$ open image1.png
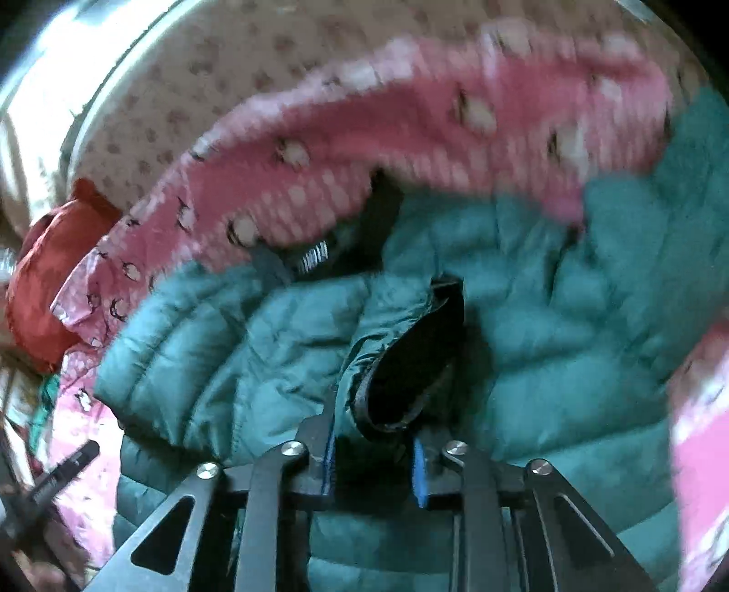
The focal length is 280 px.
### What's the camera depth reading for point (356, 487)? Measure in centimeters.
12.1 centimetres

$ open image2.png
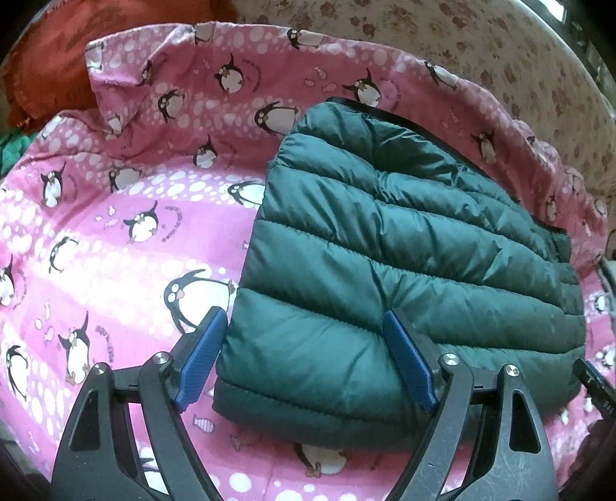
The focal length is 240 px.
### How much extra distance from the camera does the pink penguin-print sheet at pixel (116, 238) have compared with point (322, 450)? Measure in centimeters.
7.3 centimetres

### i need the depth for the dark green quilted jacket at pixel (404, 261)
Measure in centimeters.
12.1 centimetres

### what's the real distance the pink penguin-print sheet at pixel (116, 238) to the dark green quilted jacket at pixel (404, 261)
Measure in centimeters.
24.9 centimetres

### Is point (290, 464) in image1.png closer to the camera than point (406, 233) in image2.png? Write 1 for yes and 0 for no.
1

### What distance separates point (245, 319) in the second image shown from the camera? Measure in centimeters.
10.5 centimetres

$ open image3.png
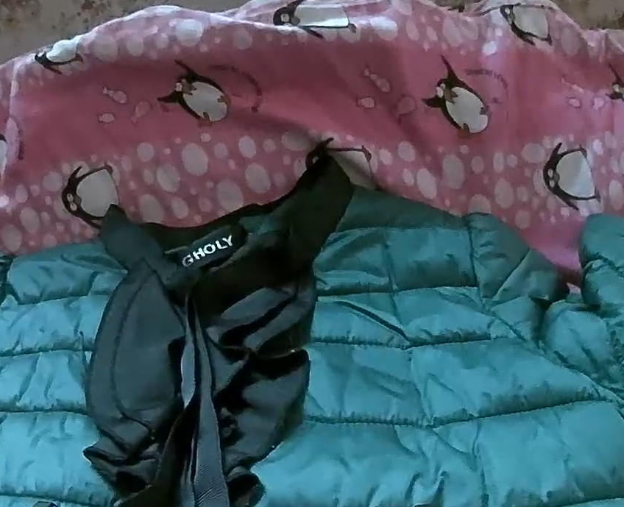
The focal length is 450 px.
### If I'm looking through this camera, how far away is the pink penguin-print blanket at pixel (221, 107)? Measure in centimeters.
31.7 centimetres

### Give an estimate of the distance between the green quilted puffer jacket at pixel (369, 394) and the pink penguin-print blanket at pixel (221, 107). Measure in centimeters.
22.8 centimetres

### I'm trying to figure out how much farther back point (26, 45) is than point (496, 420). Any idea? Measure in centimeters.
15.7 centimetres

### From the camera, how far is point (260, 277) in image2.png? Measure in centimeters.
11.5 centimetres

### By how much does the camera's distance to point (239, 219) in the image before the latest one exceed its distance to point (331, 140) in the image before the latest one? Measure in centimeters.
5.7 centimetres

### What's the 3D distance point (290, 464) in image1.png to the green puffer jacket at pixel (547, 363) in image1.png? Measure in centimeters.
13.2 centimetres

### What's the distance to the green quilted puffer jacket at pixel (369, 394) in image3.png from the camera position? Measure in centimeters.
19.0 centimetres

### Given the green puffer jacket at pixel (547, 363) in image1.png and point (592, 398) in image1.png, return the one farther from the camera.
The green puffer jacket at pixel (547, 363) in image1.png

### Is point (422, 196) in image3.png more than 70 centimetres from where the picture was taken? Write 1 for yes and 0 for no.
0

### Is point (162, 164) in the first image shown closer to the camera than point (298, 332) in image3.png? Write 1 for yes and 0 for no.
0

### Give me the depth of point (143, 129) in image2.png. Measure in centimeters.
24.2 centimetres

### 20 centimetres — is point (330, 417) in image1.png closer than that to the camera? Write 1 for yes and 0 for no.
1

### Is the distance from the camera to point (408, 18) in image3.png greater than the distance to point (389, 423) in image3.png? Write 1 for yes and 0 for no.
1

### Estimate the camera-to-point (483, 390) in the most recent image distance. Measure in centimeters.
18.8 centimetres

